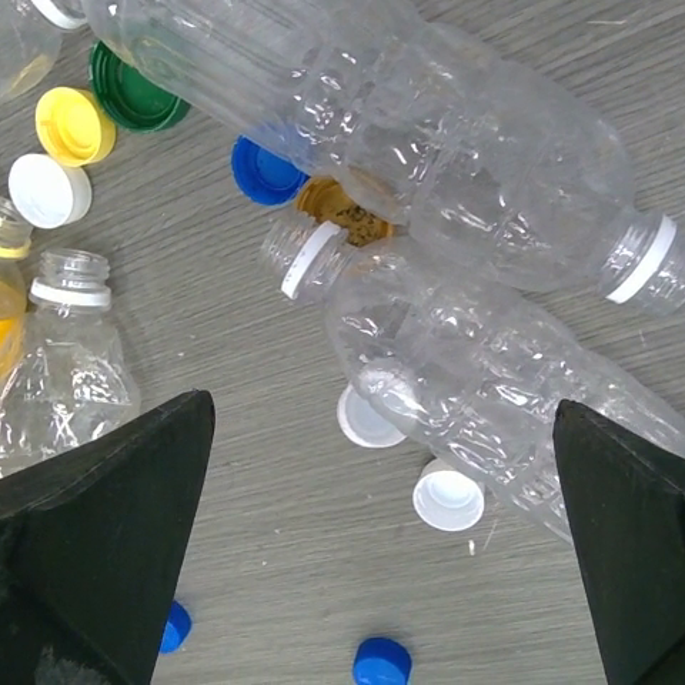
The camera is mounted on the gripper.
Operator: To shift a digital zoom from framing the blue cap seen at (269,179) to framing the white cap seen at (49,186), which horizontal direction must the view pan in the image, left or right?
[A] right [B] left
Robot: [B]
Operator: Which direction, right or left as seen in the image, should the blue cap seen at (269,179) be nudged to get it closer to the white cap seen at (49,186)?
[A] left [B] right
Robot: [A]
